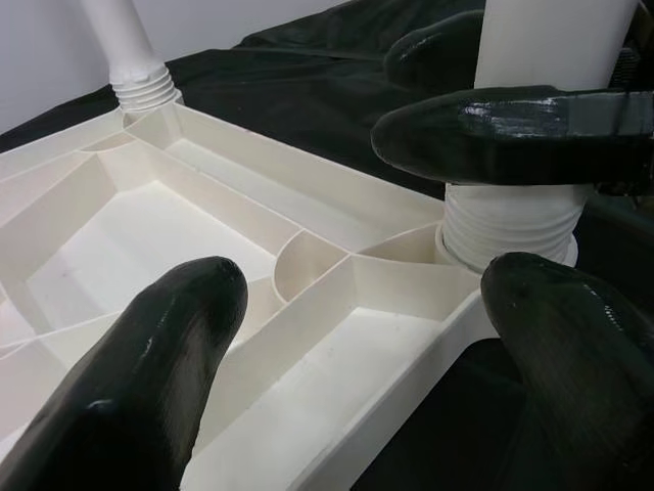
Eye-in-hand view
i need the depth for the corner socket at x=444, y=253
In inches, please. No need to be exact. 7 in.
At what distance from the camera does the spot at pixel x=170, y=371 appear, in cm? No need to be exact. 6 cm.
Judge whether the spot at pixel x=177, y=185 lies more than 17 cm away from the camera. Yes.
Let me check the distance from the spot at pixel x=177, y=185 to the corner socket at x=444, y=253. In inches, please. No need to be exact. 8 in.
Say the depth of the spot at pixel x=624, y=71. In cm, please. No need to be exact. 12 cm.
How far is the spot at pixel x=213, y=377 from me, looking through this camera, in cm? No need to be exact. 8 cm.
